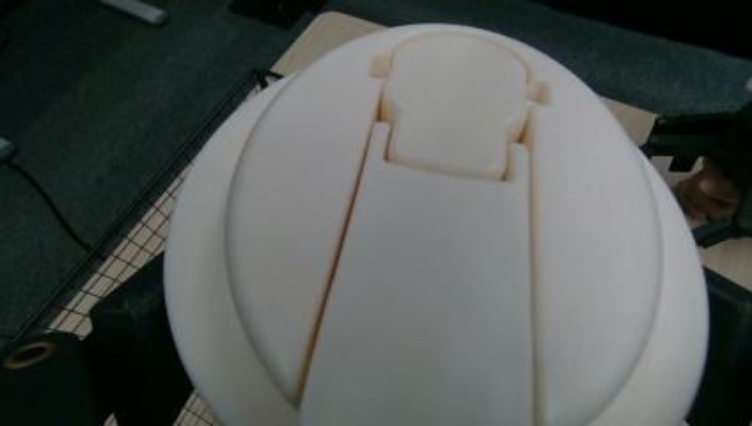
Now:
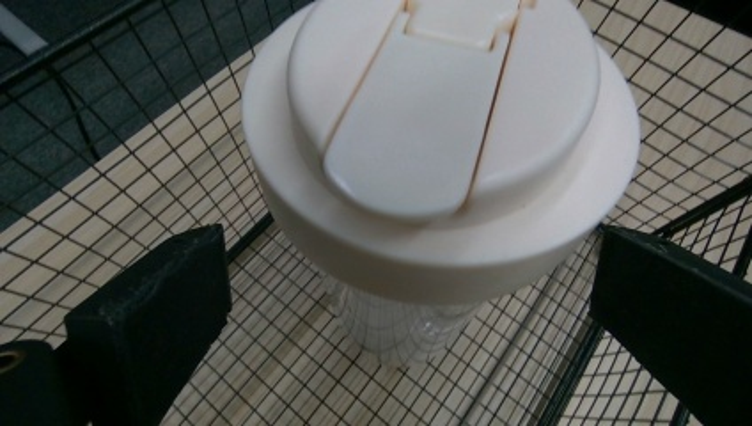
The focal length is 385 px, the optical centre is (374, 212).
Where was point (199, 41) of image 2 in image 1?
[152, 113]
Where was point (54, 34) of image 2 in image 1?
[13, 131]
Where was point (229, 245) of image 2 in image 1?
hidden
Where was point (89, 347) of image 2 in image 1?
on the gripper
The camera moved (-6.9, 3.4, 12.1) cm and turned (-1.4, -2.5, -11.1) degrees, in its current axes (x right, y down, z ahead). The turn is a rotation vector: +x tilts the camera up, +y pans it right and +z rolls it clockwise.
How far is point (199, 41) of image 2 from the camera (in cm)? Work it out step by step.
In image 1: (152, 113)
Lens distortion: small
Without the rotation = (152, 113) rotated by (1.4, 2.5, 11.1) degrees = (196, 67)
Parallax in y = 67 - 41 = 26 px
Pixels from centre = 67 - 212 = -145 px
Depth = (focal length * move down - pixels from centre * move ahead) / parallax = (385 * 3.4 - (-145) * 12.1) / 26 = (1309 - (-1754.5)) / 26 = 3063.5 / 26 = 117.8 cm
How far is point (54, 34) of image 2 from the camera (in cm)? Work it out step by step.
In image 1: (13, 131)
Lens distortion: small
Without the rotation = (13, 131) rotated by (1.4, 2.5, 11.1) degrees = (63, 60)
Parallax in y = 60 - 34 = 26 px
Pixels from centre = 60 - 212 = -152 px
Depth = (focal length * move down - pixels from centre * move ahead) / parallax = (385 * 3.4 - (-152) * 12.1) / 26 = (1309 - (-1839.2)) / 26 = 3148.2 / 26 = 121.1 cm
